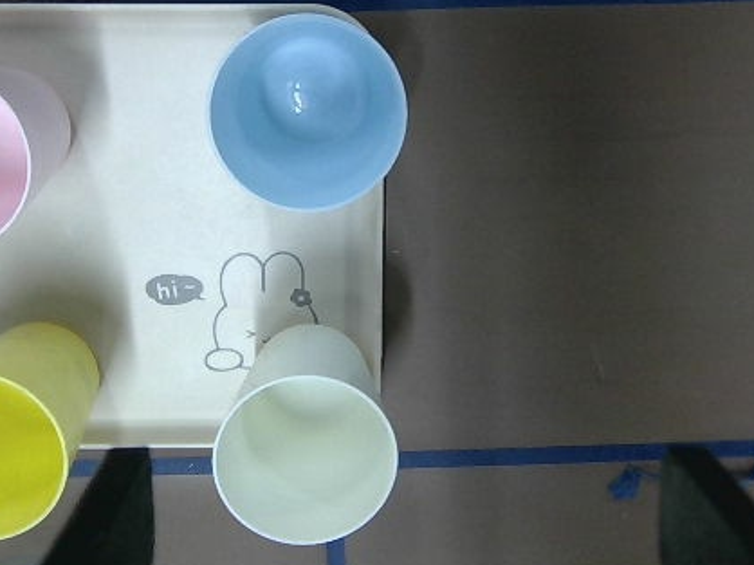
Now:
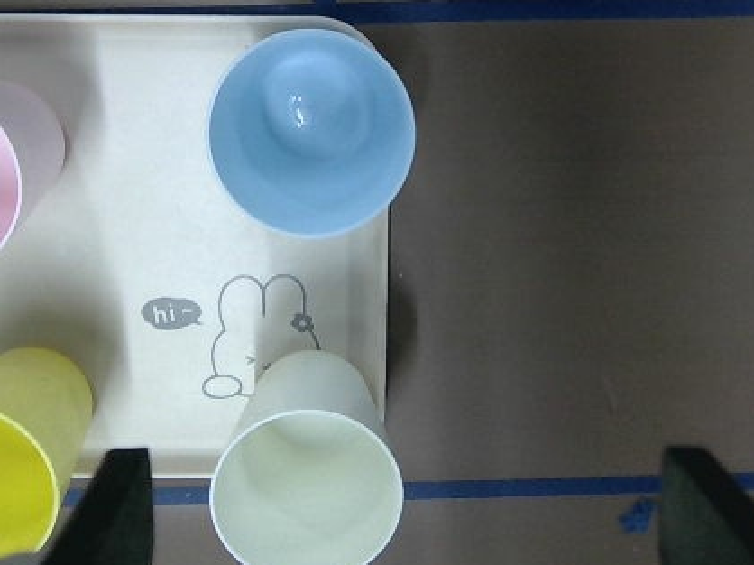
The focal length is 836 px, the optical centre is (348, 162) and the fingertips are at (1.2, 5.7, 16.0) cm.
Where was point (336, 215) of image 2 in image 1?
[333, 192]
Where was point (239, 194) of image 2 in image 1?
[239, 173]
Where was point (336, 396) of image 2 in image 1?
[334, 368]
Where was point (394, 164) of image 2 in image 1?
[387, 143]
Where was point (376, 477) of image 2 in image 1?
[372, 444]
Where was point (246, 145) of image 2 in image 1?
[245, 127]
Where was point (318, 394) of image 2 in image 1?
[316, 366]
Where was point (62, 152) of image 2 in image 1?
[68, 135]
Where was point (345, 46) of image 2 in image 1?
[341, 31]
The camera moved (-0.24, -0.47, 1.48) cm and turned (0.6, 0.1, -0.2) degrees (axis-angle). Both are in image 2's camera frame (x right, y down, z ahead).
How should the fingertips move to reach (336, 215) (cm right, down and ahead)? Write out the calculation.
Match in image 1: (333, 192)
Lens distortion: small
With the camera's turn undone = (333, 192) rotated by (-0.6, -0.1, 0.2) degrees = (331, 201)
Disparity in y = 201 - 215 = -14 px
Pixels from centre = 201 - 162 = 39 px
Depth = (focal length * move down - pixels from centre * move ahead) / disparity = (836 * (-0.47) - 39 * 1.48) / (-14) = (-392.92 - 57.72) / (-14) = -450.64 / (-14) = 32.2 cm
Right of the camera = (x - centre x) * depth / focal length = (336 - 348) * 32.2 / 836 = -0.5 cm
Down from the camera = (y - centre y) * depth / focal length = (215 - 162) * 32.2 / 836 = 2.0 cm
From the fingertips = (right, down, depth) - fingertips = (-0.5, 2.0, 32.2) - (1.2, 5.7, 16.0) = (-1.7, -3.7, 16.2) cm
Between the fingers? no
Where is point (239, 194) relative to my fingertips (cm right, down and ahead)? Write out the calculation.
Match in image 1: (239, 173)
Lens distortion: small
With the camera's turn undone = (239, 173) rotated by (-0.6, -0.1, 0.2) degrees = (237, 181)
Disparity in y = 181 - 194 = -13 px
Pixels from centre = 181 - 162 = 19 px
Depth = (focal length * move down - pixels from centre * move ahead) / disparity = (836 * (-0.47) - 19 * 1.48) / (-13) = (-392.92 - 28.12) / (-13) = -421.04 / (-13) = 32.4 cm
Right of the camera = (x - centre x) * depth / focal length = (239 - 348) * 32.4 / 836 = -4.2 cm
Down from the camera = (y - centre y) * depth / focal length = (194 - 162) * 32.4 / 836 = 1.2 cm
From the fingertips = (right, down, depth) - fingertips = (-4.2, 1.2, 32.4) - (1.2, 5.7, 16.0) = (-5.4, -4.5, 16.4) cm
Between the fingers? no
